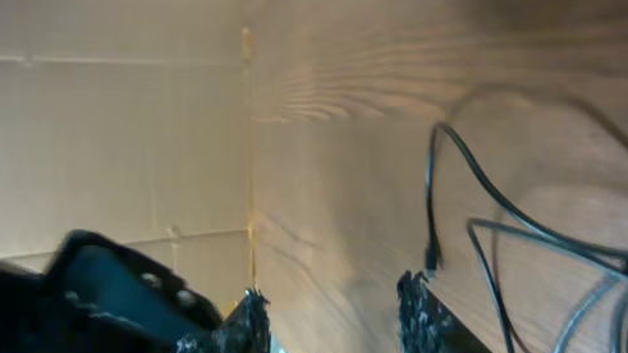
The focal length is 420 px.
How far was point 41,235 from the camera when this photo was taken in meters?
0.829

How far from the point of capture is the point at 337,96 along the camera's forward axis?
0.516 meters

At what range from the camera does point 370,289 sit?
18.48 inches

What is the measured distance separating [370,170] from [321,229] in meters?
0.167

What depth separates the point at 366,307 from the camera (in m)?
0.479

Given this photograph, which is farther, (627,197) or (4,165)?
(4,165)

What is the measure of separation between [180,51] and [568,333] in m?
0.858

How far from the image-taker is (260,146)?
0.883 metres

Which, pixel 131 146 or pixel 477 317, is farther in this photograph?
pixel 131 146

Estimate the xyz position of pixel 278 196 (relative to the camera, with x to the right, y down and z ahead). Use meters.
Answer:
(-0.067, 0.037, 0.783)

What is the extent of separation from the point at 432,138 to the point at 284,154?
1.334 ft

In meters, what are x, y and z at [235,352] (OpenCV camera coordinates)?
(-0.014, 0.033, 0.078)

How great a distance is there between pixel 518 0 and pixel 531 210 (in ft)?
0.437

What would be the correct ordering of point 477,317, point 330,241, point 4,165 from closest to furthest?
1. point 477,317
2. point 330,241
3. point 4,165

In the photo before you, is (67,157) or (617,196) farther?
(67,157)

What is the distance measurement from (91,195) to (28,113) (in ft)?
0.635

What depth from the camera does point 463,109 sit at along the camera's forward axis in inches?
12.25

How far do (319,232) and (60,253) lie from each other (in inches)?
17.53

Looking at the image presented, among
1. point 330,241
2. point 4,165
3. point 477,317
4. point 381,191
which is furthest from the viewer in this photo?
point 4,165

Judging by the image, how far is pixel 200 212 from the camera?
942 mm

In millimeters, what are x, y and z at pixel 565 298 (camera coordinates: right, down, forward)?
(148, 72, 242)

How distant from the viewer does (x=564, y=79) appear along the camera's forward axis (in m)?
0.233

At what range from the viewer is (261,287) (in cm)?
94.7
